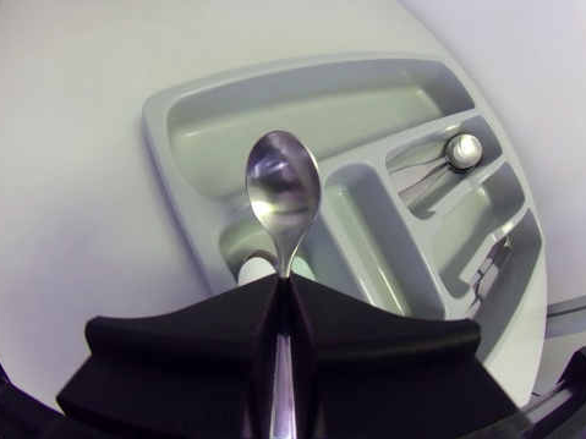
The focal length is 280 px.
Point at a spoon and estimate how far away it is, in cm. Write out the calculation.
Position in the image: (283, 181)
Endpoints: (251, 204), (319, 204)
Apparent size = 319 - 251 = 68 px
Physical size ~ 2.3 cm
Depth = focal length * physical size / apparent size = 280 * 2.3 / 68 = 9.5 cm
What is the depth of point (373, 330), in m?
0.048
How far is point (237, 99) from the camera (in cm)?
18.4
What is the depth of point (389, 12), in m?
0.429
